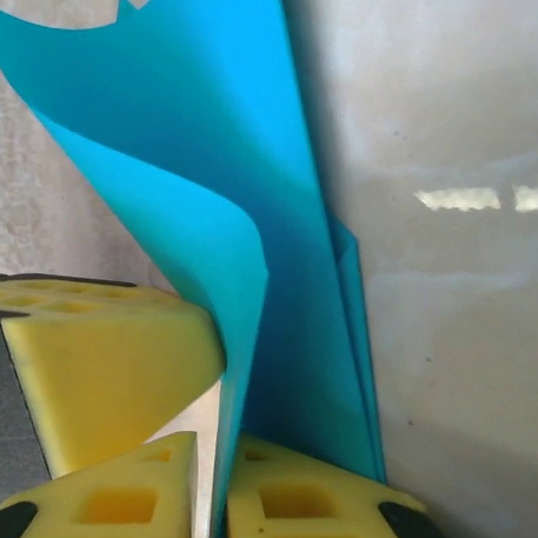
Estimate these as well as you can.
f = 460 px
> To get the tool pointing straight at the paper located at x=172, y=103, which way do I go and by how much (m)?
0.008 m to the left and 0.063 m up.
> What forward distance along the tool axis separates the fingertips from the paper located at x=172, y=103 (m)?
0.033 m in the pointing direction.
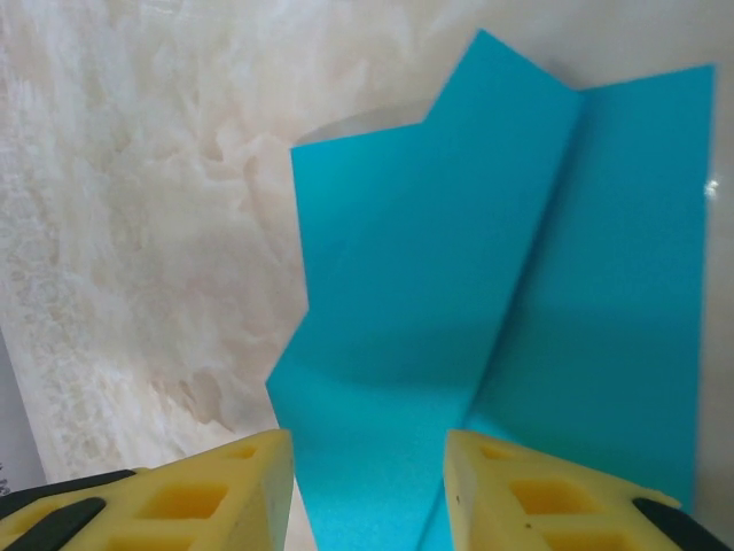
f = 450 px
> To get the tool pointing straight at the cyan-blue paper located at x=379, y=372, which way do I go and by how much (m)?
0.002 m to the right and 0.006 m up.
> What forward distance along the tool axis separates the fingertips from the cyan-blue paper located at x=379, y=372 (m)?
0.018 m in the pointing direction.
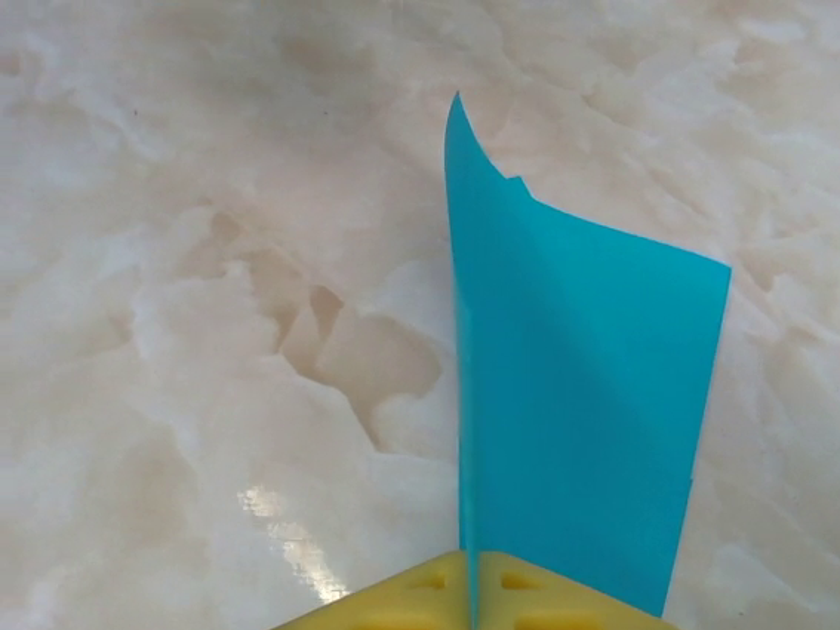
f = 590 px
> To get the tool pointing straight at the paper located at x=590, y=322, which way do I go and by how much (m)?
0.029 m to the right and 0.018 m up.
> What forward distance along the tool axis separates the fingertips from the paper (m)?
0.068 m in the pointing direction.
